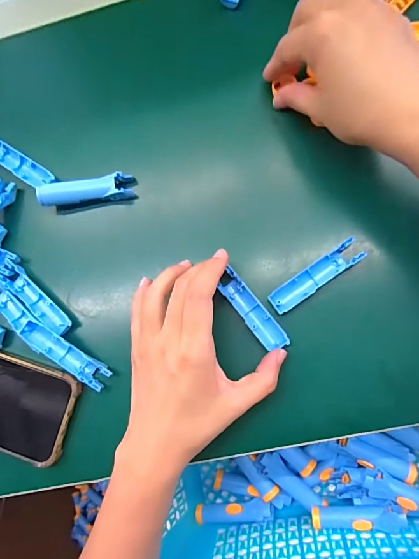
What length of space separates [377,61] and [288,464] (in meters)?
0.33

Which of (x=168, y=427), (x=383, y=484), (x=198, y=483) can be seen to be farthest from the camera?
(x=198, y=483)

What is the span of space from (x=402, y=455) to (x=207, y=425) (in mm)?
213

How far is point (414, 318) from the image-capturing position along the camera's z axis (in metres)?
0.25

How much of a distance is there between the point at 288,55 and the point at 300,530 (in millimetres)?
392

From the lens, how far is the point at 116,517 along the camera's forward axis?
9.62 inches

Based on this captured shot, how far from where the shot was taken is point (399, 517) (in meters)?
0.29

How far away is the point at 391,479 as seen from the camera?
304 millimetres

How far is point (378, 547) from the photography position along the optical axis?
28.1cm

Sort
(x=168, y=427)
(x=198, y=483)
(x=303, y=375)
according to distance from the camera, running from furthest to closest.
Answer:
1. (x=198, y=483)
2. (x=303, y=375)
3. (x=168, y=427)

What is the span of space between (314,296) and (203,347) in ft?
0.33

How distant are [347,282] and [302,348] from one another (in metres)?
0.06

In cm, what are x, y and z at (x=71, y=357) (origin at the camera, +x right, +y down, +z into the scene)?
(-11.0, 6.5, 29.0)

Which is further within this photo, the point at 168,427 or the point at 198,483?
the point at 198,483

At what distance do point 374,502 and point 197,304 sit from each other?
262 mm

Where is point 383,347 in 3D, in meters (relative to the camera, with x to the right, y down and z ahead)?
(0.130, 0.052, 0.258)

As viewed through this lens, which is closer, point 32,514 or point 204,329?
point 204,329

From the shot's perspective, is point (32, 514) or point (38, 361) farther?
point (32, 514)

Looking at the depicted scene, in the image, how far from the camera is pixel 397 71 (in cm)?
21.5

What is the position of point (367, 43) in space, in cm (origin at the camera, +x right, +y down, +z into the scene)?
(9.1, -13.2, 21.7)

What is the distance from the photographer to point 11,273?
0.31 metres

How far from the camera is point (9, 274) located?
1.020 ft

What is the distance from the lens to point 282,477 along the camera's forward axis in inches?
13.23
